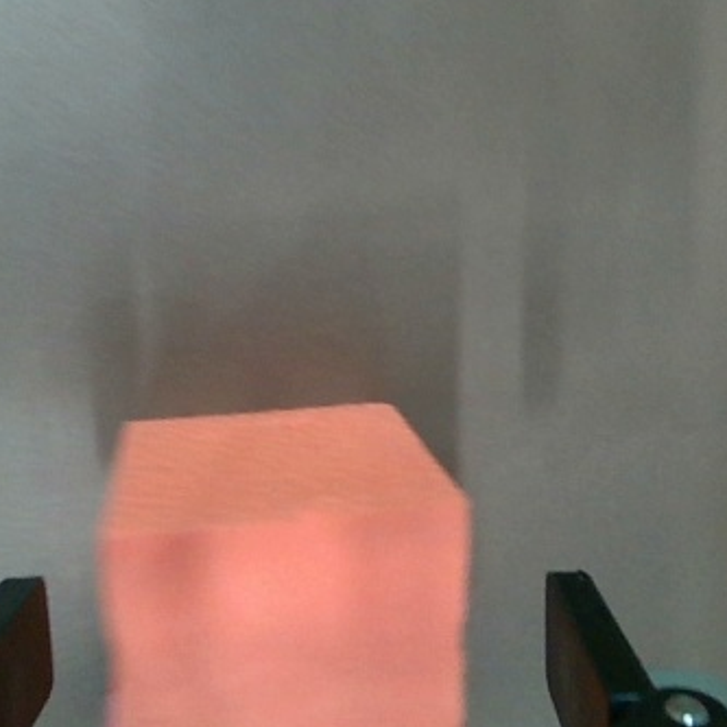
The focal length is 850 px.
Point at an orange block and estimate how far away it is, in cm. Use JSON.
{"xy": [284, 551], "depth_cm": 13.0}
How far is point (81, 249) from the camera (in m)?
0.18
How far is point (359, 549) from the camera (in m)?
0.13
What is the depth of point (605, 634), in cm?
12.5
